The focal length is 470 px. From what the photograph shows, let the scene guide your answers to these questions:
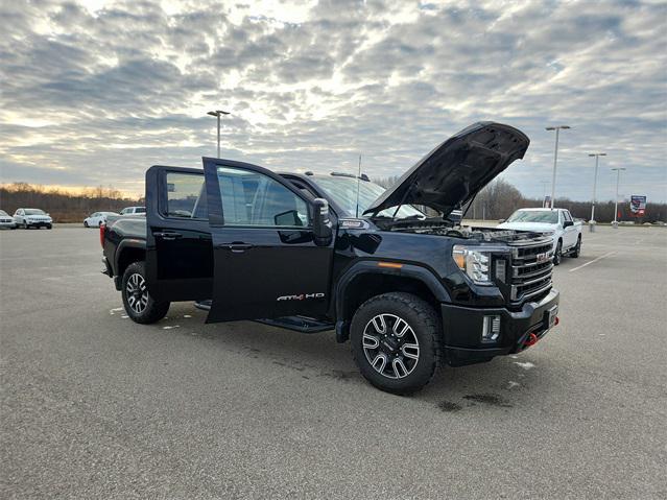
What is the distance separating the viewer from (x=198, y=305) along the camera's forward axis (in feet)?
18.1

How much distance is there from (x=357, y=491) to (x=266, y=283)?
2105 mm

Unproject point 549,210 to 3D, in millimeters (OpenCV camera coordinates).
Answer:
(6753, -1240, 14743)

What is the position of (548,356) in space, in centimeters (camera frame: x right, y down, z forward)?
(232, 115, 508)

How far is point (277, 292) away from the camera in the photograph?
4305 millimetres

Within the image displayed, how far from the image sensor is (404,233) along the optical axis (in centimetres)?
399

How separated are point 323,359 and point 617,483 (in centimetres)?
278

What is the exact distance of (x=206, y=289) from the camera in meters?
5.34

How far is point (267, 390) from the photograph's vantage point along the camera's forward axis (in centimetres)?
400

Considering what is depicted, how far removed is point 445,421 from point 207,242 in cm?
324

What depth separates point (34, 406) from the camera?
3633mm

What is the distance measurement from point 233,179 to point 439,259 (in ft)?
6.78

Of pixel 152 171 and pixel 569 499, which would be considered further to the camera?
pixel 152 171

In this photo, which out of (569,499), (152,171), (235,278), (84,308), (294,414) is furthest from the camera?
(84,308)

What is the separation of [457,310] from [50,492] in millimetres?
2846

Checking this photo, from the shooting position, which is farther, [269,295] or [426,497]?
[269,295]

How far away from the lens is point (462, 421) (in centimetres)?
350

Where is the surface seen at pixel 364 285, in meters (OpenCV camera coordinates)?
(0.29, 0.32, 4.30)

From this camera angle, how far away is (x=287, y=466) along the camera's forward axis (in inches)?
112

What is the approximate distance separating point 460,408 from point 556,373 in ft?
4.71

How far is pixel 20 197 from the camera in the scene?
64.7 meters

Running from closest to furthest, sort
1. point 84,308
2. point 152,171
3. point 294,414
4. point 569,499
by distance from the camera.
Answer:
point 569,499 < point 294,414 < point 152,171 < point 84,308

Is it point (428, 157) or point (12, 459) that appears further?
point (428, 157)
